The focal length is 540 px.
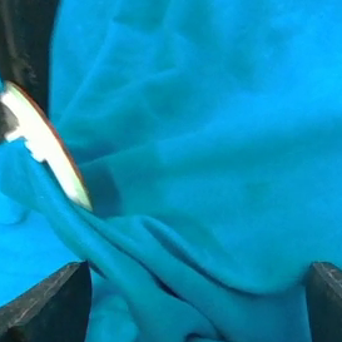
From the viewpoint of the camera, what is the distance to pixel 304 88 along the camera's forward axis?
0.20 m

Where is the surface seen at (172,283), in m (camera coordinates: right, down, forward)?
(0.001, 0.033, 0.160)

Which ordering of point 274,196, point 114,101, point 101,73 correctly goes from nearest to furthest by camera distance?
point 274,196
point 114,101
point 101,73

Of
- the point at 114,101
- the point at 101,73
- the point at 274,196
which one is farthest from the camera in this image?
the point at 101,73

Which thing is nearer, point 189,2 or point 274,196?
point 274,196

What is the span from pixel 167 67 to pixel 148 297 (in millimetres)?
104

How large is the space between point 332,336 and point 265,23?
5.75 inches

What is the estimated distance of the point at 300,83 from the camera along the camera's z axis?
0.674 feet

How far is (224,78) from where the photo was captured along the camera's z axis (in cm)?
22.0

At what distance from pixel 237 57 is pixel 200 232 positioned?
0.09 m

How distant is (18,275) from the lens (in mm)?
239

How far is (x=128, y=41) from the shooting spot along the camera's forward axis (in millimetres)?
248

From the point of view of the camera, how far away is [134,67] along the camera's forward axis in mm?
237

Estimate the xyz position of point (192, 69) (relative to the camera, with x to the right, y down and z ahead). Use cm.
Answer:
(0.9, -4.1, 22.3)

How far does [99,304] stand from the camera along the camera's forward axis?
0.21 metres

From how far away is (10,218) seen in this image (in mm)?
251

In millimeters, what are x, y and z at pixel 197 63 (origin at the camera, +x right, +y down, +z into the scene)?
(11, -44, 225)

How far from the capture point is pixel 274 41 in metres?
0.22

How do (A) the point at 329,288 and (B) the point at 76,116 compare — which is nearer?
(A) the point at 329,288

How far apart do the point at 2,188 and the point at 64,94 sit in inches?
2.07

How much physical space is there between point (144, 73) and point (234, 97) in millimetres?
41

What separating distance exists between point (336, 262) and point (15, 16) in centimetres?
10.8
